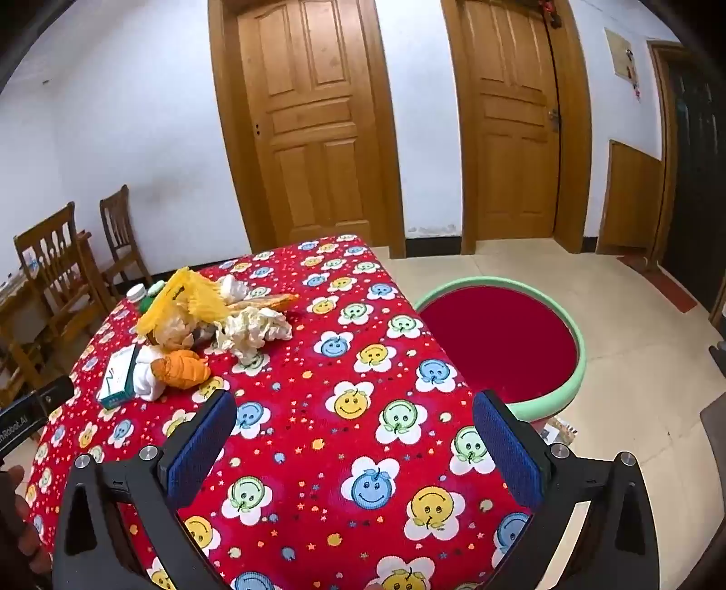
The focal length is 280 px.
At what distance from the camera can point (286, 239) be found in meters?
1.886

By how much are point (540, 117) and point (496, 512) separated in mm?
2155

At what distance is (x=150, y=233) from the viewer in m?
1.641

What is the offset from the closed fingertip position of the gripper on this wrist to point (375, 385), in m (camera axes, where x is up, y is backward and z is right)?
(-0.025, -0.095, 0.014)

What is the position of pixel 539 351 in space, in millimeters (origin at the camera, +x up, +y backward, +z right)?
(-62, -354, 274)

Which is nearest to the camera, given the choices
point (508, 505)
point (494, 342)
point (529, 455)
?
point (529, 455)

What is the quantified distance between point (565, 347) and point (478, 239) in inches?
67.40

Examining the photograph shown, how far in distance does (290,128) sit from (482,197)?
131.5 cm

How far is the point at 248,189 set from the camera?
152.2cm

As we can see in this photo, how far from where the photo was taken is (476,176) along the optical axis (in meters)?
1.370

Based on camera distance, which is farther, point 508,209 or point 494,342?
point 508,209

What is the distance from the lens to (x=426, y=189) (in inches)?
56.58

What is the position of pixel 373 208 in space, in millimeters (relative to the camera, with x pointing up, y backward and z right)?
(652, -1720, 108)

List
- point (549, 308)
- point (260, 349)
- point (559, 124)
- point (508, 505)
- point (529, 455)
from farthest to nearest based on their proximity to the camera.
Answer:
point (559, 124), point (549, 308), point (260, 349), point (508, 505), point (529, 455)

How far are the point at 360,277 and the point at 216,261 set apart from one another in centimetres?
174.9

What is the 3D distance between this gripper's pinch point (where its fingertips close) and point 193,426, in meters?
0.076

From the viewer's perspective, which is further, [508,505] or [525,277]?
[525,277]

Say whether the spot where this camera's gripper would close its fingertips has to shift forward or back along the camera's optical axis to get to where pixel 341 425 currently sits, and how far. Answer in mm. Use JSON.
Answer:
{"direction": "forward", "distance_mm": 67}

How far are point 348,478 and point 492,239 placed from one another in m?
2.002

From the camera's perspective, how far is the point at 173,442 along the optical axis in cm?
6.7

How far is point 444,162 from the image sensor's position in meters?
1.336

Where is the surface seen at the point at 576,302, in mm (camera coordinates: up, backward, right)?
(43, -1126, 1132)

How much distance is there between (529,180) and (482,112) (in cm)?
58.3

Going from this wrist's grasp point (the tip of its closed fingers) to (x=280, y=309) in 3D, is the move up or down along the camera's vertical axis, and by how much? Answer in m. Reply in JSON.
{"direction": "up", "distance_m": 0.038}

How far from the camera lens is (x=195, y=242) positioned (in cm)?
169.8

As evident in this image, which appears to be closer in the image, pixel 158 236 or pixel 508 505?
pixel 508 505

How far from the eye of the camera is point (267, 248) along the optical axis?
5.842 ft
